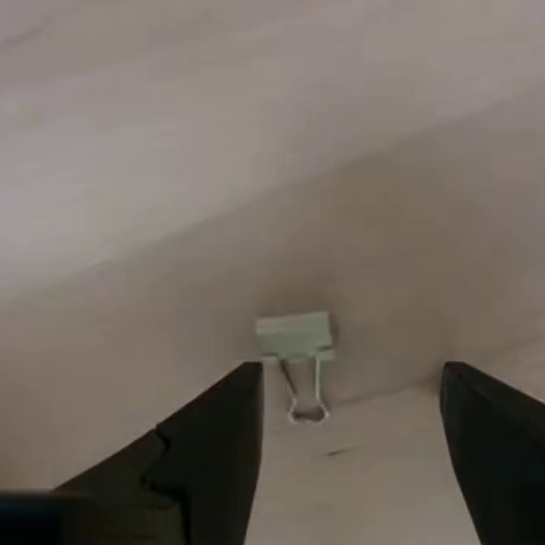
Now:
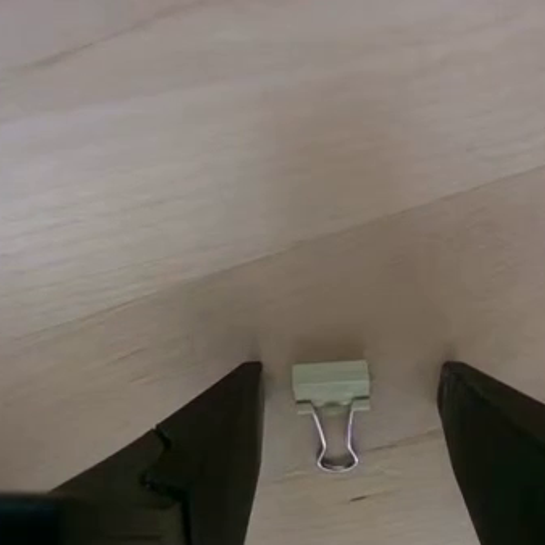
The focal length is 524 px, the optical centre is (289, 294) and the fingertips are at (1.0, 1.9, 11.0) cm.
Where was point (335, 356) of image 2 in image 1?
[302, 307]
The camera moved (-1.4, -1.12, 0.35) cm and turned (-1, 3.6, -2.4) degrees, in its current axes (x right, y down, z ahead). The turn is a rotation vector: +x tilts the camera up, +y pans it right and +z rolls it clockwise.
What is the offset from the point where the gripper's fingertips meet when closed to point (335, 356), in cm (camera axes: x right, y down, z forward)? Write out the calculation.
Match in image 1: (302, 307)
Lens distortion: small
With the camera's turn undone = (302, 307) rotated by (1, -3.6, 2.4) degrees = (269, 298)
Disparity in x = 269 − 335 = -66 px
Pixels from centre = 269 − 289 = -20 px
Depth = (focal length × move right − pixels from centre × move ahead) / disparity = (524 × (-1.4) − (-20) × 0.35) / (-66) = (-733.6 − (-7)) / (-66) = -726.6 / (-66) = 11.0 cm
Right of the camera = (x − centre x) × depth / focal length = (335 − 289) × 11.0 / 524 = 1.0 cm
Down from the camera = (y − centre y) × depth / focal length = (356 − 294) × 11.0 / 524 = 1.3 cm
From the fingertips = (right, down, depth) − fingertips = (1.0, 1.3, 11.0) − (1.0, 1.9, 11.0) = (0.0, -0.6, 0.0) cm
Between the fingers? yes
